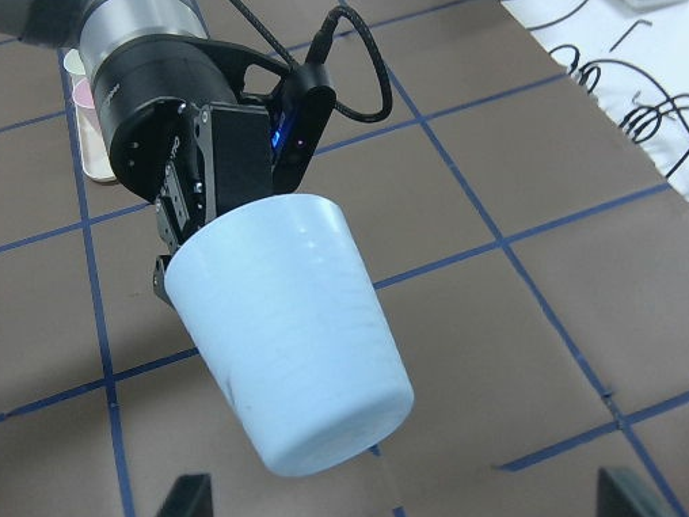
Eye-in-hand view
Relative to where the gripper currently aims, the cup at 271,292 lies 4.0 centimeters to the left and 4.2 centimeters up.
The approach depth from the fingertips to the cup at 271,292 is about 5.8 centimeters.
